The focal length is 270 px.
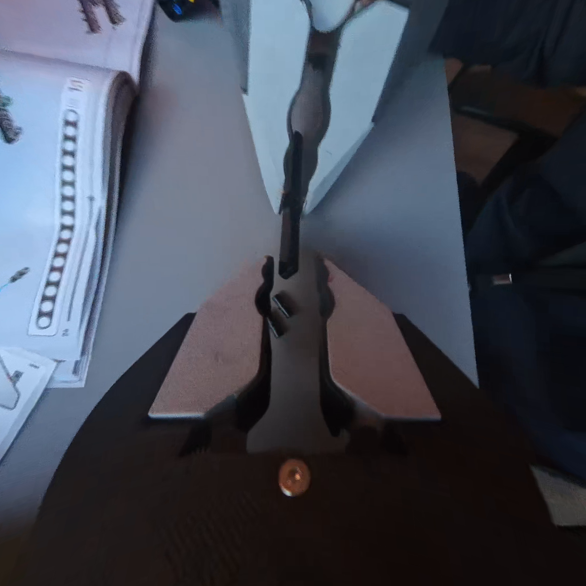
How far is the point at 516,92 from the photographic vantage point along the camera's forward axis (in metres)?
0.36

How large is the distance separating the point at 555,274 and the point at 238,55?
250 millimetres

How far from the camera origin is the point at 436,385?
0.07 m

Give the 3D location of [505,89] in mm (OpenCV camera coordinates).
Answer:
(290, -277, 362)

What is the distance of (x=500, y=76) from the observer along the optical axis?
0.36 m

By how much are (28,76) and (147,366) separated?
0.19 meters

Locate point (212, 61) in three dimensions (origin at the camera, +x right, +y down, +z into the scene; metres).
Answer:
(-0.063, -0.180, 0.209)

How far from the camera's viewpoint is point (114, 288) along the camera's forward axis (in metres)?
0.16

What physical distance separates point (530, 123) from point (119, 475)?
1.753ft

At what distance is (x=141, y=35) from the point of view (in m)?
0.20

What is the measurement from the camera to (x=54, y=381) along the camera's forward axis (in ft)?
0.47

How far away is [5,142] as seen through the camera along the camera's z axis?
0.15 m

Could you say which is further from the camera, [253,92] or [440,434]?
[253,92]

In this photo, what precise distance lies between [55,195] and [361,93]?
17.0cm

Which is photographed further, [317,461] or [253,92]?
[253,92]

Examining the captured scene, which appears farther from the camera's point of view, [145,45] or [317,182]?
[145,45]

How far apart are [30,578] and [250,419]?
0.145 feet

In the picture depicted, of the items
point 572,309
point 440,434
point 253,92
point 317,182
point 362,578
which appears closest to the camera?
point 362,578

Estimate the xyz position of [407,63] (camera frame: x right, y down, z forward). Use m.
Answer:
(0.051, -0.101, 0.117)

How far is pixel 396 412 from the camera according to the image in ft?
0.21

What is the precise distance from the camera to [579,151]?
204 mm

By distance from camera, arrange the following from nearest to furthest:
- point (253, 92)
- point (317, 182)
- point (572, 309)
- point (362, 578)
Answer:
point (362, 578)
point (253, 92)
point (317, 182)
point (572, 309)

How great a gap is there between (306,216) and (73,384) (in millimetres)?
164
